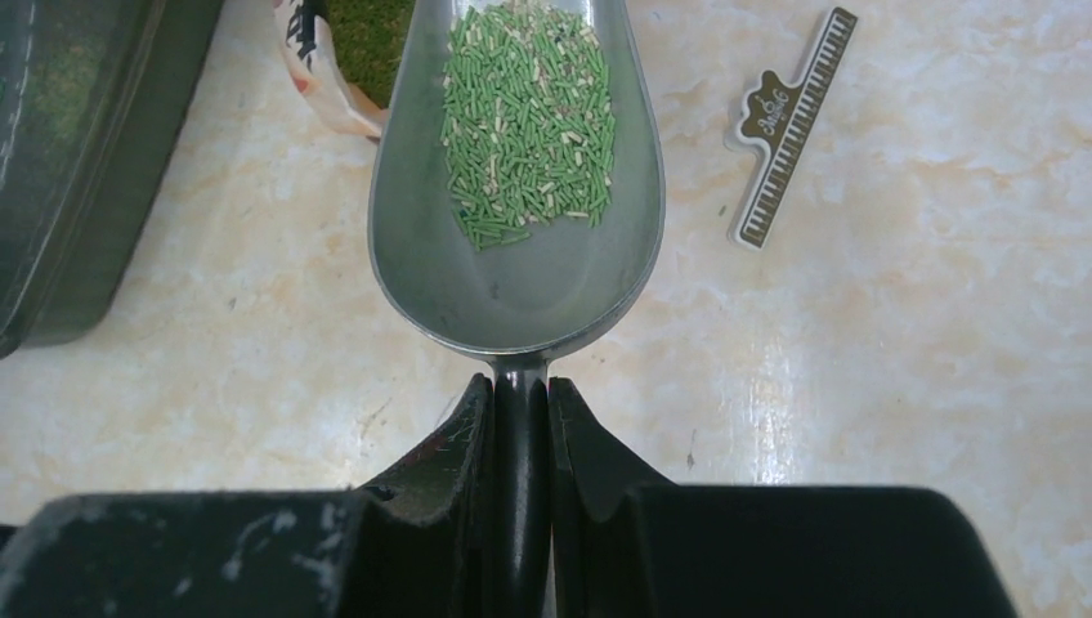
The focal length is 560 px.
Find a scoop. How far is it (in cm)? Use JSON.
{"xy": [515, 271], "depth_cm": 16.1}
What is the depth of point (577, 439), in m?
0.10
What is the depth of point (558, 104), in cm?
16.8
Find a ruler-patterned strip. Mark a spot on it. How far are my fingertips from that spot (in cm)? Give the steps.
Where the fingertips would meet: pixel (531, 389), depth ≈ 14.9 cm
Ruler-patterned strip: pixel (790, 122), depth ≈ 31.3 cm
Ahead = object depth - fingertip depth = 31.3 - 14.9 = 16.4 cm
Right of the fingertips ≈ 14.2 cm
Down from the fingertips ≈ -12.8 cm
Total distance = √(ahead² + right² + down²) = √(16.4² + 14.2² + (-12.8)²) = 25.2 cm
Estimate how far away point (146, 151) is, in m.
0.37
